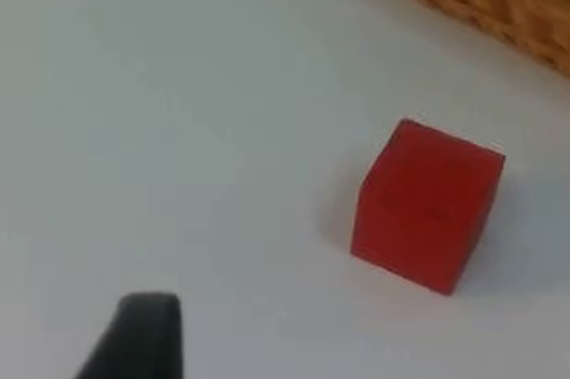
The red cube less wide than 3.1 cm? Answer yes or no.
no
